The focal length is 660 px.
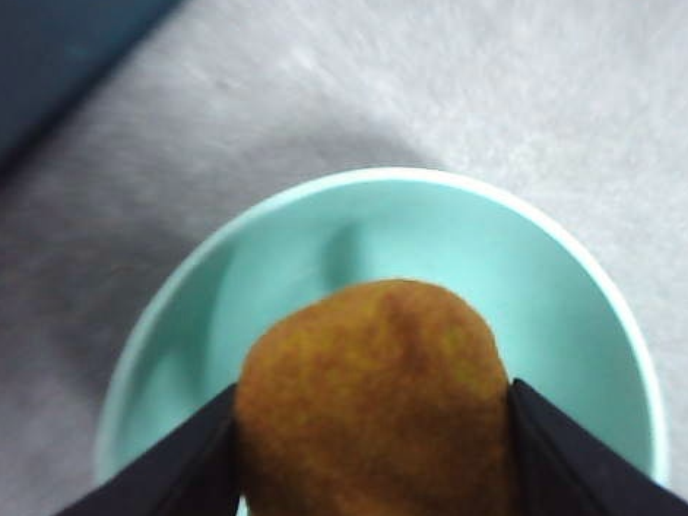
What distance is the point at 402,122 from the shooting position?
208 mm

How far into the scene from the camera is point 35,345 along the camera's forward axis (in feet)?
0.62

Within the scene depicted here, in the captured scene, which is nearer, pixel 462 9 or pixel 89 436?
pixel 89 436

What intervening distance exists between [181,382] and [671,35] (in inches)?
7.72

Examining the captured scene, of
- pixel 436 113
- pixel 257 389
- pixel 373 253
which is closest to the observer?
pixel 257 389

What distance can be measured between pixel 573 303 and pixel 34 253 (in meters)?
0.14

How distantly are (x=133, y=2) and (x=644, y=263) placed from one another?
7.04 inches

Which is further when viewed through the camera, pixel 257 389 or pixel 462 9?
pixel 462 9

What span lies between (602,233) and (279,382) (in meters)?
0.14

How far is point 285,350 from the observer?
11.7cm

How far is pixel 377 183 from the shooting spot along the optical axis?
15.3 centimetres

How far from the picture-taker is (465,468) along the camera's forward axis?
10.9 centimetres

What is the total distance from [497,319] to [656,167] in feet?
0.28

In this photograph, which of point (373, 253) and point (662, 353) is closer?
point (373, 253)

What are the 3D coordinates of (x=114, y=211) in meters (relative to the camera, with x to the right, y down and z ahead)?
(-0.065, -0.013, 0.194)

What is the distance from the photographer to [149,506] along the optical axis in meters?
0.08

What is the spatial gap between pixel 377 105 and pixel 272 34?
0.128 feet

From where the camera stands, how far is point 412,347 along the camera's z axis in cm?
11.2

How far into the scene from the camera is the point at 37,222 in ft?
0.63

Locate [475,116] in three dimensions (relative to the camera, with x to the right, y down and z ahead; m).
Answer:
(0.042, -0.046, 0.211)

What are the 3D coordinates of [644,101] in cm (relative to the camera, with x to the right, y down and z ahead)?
(10.2, -5.3, 22.1)

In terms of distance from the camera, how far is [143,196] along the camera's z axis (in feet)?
0.64

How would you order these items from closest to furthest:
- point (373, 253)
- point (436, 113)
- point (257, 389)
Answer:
point (257, 389) < point (373, 253) < point (436, 113)
